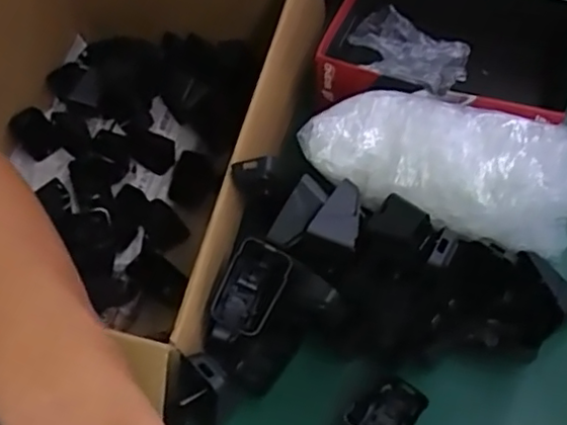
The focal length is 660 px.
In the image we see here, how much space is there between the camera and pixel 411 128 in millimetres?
554

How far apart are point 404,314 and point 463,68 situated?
0.296 m

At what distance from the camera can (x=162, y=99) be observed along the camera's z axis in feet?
3.040

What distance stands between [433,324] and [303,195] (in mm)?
154

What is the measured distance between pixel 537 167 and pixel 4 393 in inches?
16.35

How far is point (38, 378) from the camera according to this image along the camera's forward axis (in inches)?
11.35

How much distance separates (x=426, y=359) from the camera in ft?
1.722

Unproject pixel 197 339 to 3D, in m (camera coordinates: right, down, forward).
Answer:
(-0.067, 0.100, 0.524)

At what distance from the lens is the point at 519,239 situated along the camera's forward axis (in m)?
0.546

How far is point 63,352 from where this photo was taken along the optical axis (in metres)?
0.292

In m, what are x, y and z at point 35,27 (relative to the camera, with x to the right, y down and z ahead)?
(-0.330, -0.247, 0.900)

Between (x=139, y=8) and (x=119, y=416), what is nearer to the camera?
(x=119, y=416)

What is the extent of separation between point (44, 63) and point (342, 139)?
1.805ft

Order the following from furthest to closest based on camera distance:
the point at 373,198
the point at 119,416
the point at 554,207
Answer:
the point at 373,198 > the point at 554,207 > the point at 119,416

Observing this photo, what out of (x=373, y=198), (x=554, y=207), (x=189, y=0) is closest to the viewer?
(x=554, y=207)

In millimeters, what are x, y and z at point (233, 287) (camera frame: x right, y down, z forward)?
(-40, 61, 536)

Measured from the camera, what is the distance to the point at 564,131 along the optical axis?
0.534 m

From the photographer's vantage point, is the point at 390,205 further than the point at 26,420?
Yes

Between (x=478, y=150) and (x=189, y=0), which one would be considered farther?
(x=189, y=0)

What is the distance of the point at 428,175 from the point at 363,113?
0.077 metres

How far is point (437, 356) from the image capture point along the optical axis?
526 mm

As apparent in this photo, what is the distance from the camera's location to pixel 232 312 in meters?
0.530

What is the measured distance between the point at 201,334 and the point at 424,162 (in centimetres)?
22.7
